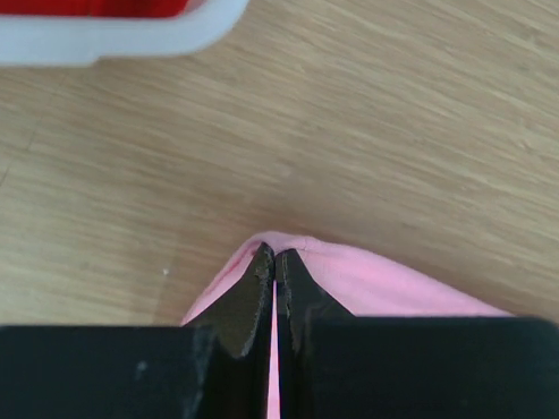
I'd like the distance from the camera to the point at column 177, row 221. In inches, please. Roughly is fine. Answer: That's 11 inches.
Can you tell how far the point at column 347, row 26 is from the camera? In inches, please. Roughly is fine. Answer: Depth: 12 inches.
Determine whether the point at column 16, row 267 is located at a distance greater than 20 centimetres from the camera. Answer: Yes
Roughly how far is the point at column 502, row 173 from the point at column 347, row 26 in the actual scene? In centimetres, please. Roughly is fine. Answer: Somewhere around 16 centimetres.
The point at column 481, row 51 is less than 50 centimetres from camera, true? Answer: Yes
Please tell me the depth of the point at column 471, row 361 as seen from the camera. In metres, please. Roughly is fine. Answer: Its depth is about 0.03 metres.
